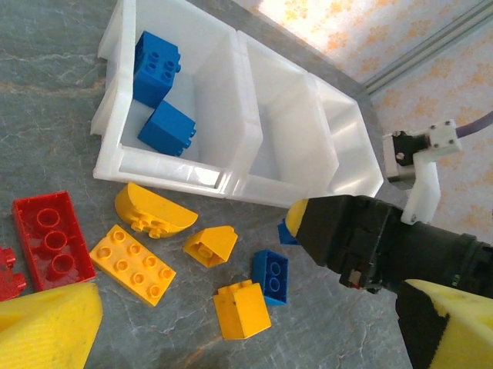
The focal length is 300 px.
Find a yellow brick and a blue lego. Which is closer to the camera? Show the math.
Yellow brick: pixel (119, 254), depth ≈ 22.9 cm
Blue lego: pixel (269, 273), depth ≈ 30.2 cm
Compare the depths: 22.9 < 30.2
Answer: yellow brick
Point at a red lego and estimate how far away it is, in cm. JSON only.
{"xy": [48, 230], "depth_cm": 19.7}
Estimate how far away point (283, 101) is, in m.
0.42
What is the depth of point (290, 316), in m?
0.32
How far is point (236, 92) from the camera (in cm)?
28.8
